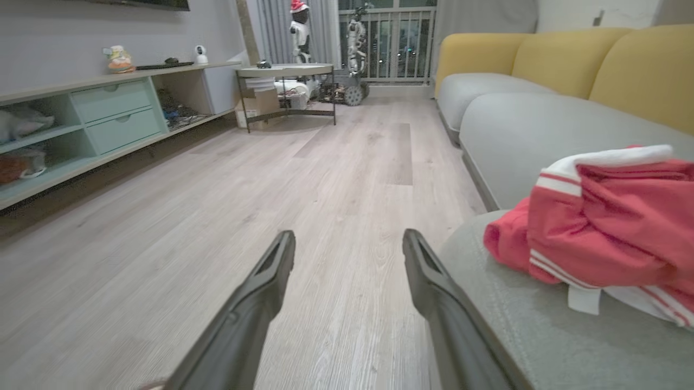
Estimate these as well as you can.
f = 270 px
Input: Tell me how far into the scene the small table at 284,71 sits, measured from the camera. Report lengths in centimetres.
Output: About 208.9 centimetres.
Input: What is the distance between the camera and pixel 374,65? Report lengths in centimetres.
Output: About 391.2 centimetres.
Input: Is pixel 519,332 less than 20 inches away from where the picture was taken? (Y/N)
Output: Y.
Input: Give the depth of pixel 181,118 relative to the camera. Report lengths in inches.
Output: About 76.2 inches.
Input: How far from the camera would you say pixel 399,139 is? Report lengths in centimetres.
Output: About 199.7 centimetres.
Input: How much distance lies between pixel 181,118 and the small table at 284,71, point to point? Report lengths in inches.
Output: About 32.8 inches.
